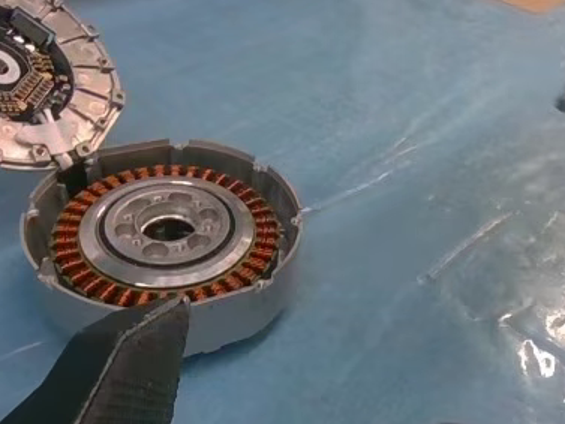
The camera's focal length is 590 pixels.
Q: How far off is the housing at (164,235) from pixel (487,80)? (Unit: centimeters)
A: 29.1
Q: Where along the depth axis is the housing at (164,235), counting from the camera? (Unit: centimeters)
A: 22.4
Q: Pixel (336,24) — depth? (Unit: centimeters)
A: 47.3
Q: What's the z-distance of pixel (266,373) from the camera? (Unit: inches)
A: 8.1
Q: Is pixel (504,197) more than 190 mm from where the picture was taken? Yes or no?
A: yes
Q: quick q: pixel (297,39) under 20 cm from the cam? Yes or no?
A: no
